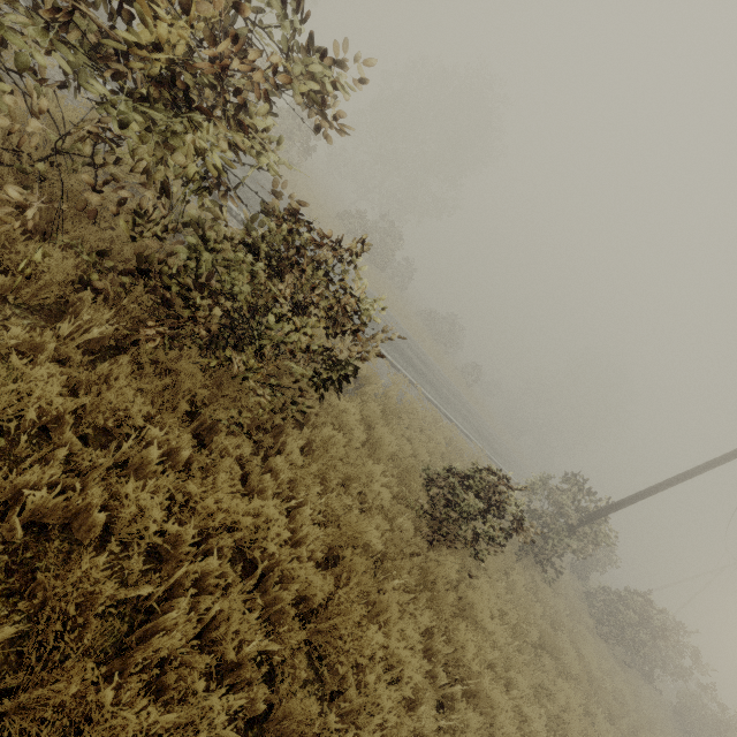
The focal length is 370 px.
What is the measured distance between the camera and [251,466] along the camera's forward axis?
4.34 meters

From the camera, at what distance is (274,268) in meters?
4.12

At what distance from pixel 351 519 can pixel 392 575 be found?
4.54ft

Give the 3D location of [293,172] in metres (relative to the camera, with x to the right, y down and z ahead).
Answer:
(-4.16, -10.84, 20.34)

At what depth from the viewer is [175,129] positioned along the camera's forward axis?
107 inches

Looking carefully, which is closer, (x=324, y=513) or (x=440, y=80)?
(x=324, y=513)

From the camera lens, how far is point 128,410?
11.2 ft

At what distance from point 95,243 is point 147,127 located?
173cm

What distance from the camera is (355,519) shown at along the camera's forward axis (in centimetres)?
458

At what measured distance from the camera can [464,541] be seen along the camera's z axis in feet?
23.2

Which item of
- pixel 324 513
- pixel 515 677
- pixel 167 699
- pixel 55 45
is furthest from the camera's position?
pixel 515 677

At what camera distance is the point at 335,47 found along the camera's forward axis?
155 inches

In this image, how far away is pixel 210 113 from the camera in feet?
9.45

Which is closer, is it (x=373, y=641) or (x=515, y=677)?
(x=373, y=641)

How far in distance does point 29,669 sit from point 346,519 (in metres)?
3.10

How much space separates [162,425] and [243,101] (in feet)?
9.93

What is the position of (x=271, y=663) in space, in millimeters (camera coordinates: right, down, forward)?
(-859, 2607, 3252)

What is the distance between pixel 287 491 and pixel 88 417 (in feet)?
7.20

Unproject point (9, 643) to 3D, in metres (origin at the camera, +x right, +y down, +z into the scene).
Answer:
(-2.00, 1.53, 2.05)

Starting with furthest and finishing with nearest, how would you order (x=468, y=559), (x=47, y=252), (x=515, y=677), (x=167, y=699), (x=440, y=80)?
(x=440, y=80) → (x=468, y=559) → (x=515, y=677) → (x=47, y=252) → (x=167, y=699)

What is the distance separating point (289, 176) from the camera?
770 inches
